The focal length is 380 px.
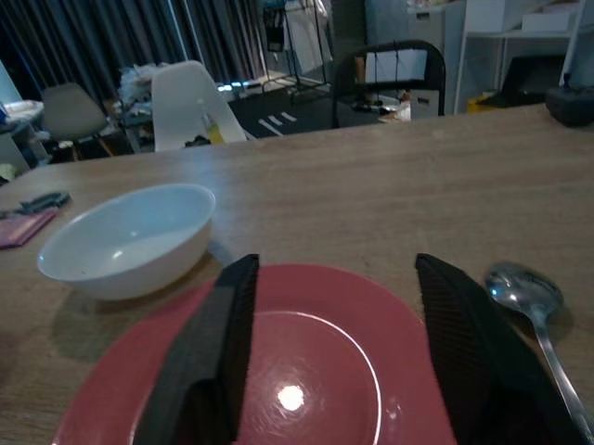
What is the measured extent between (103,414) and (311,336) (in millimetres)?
129

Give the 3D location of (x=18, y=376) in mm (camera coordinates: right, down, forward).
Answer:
(-196, 109, 270)

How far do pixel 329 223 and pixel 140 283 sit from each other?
0.587 ft

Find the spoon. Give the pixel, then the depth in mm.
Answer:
(529,300), 232 mm

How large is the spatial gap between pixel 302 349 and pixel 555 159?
0.35 metres

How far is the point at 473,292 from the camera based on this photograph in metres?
0.08

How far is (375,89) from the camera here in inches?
54.20

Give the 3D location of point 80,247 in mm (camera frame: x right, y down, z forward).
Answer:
(-204, 24, 360)

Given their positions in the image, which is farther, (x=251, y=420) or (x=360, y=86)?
(x=360, y=86)

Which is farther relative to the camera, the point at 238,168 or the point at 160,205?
the point at 238,168

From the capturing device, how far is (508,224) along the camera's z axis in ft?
1.05

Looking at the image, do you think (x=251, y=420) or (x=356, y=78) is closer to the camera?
(x=251, y=420)

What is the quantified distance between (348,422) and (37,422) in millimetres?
189

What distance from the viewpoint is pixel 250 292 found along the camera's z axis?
3.62 inches

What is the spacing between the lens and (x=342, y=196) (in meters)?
0.42

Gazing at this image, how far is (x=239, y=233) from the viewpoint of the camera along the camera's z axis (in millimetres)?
391

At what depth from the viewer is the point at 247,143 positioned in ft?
2.15

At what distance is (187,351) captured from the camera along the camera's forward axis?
6.9 cm
